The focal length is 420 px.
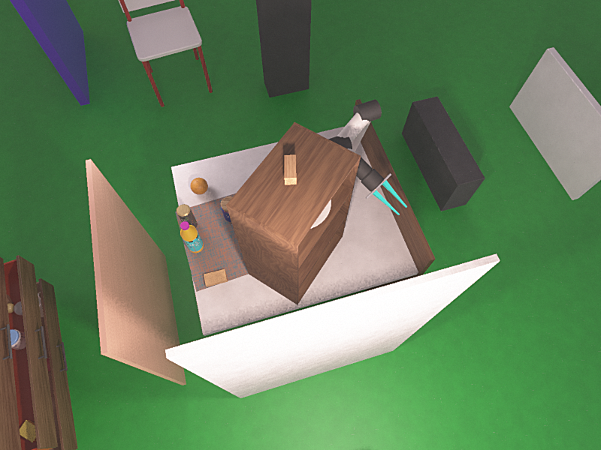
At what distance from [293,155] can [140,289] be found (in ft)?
3.706

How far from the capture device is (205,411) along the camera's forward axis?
2208mm

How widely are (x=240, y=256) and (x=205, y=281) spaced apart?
0.168 metres

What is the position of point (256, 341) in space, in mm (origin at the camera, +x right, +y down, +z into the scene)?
(-118, 313, 1111)

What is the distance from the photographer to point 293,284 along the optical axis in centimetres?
137.0

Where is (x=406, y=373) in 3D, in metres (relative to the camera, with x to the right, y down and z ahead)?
(0.588, 0.824, 2.295)

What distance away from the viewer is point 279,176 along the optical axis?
1161 mm

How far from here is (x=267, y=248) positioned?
47.92 inches

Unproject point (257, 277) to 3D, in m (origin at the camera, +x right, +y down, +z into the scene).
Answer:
(-0.164, 0.198, 1.574)

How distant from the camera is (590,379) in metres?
2.284

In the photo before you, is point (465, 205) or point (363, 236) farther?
point (465, 205)

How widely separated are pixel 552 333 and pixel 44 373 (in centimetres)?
265.1

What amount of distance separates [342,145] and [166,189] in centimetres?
181.5

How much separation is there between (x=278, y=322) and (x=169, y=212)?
1922mm

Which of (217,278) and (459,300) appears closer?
(217,278)

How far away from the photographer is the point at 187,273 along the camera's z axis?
8.369ft

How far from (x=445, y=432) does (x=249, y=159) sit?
1.722m

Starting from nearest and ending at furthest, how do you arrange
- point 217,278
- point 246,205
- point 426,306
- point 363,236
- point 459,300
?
point 246,205 < point 426,306 < point 217,278 < point 363,236 < point 459,300

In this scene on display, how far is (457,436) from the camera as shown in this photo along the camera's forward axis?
2160 millimetres

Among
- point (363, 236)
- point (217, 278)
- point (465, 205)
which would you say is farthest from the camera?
point (465, 205)

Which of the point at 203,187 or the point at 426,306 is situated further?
the point at 203,187

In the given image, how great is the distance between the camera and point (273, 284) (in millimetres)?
1527

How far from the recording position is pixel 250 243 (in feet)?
4.181
